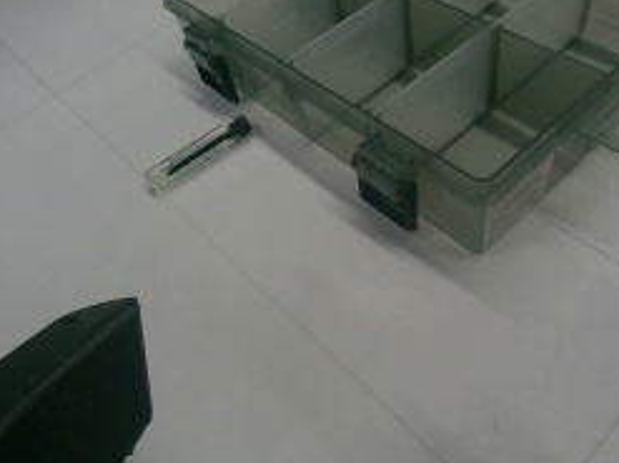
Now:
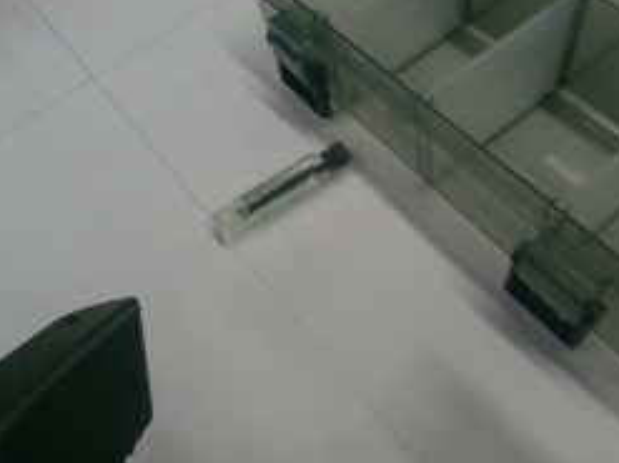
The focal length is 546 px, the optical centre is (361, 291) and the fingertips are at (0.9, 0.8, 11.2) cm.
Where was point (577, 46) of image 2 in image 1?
[413, 31]
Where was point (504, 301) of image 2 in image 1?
[363, 209]
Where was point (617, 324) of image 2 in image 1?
[432, 202]
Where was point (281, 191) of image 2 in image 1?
[199, 154]
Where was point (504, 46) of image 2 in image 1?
[347, 24]
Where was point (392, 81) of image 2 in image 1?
[266, 56]
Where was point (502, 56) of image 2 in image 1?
[347, 32]
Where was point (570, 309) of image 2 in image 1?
[392, 190]
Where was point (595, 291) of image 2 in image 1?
[402, 170]
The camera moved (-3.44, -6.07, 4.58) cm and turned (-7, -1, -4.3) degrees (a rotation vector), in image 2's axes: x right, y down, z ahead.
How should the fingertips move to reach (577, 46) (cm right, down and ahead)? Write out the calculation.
Match in image 1: (413, 31)
Lens distortion: small
Corrected for the turn = (413, 31) rotated by (7, 1, 4.3) degrees = (450, -51)
Disparity in x = 450 - 577 = -127 px
Pixels from centre = 450 - 361 = 89 px
Depth = (focal length * move right - pixels from centre * move ahead) / disparity = (546 * (-3.44) - 89 * 4.58) / (-127) = (-1878.24 - 407.62) / (-127) = -2285.86 / (-127) = 18.0 cm
Right of the camera = (x - centre x) * depth / focal length = (577 - 361) * 18.0 / 546 = 7.1 cm
Down from the camera = (y - centre y) * depth / focal length = (46 - 291) * 18.0 / 546 = -8.1 cm
From the fingertips = (right, down, depth) - fingertips = (7.1, -8.1, 18.0) - (0.9, 0.8, 11.2) = (6.2, -8.9, 6.8) cm
Is that point where the fingertips would close? no
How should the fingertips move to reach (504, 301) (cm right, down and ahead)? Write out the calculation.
Match in image 1: (363, 209)
Lens distortion: small
Corrected for the turn = (363, 209) rotated by (7, 1, 4.3) degrees = (382, 140)
Disparity in y = 140 - 301 = -161 px
Pixels from centre = 140 - 291 = -151 px
Depth = (focal length * move down - pixels from centre * move ahead) / disparity = (546 * (-6.07) - (-151) * 4.58) / (-161) = (-3314.22 - (-691.58)) / (-161) = -2622.64 / (-161) = 16.3 cm
Right of the camera = (x - centre x) * depth / focal length = (504 - 361) * 16.3 / 546 = 4.3 cm
Down from the camera = (y - centre y) * depth / focal length = (301 - 291) * 16.3 / 546 = 0.3 cm
From the fingertips = (right, down, depth) - fingertips = (4.3, 0.3, 16.3) - (0.9, 0.8, 11.2) = (3.4, -0.5, 5.1) cm
Is that point where the fingertips would close? no
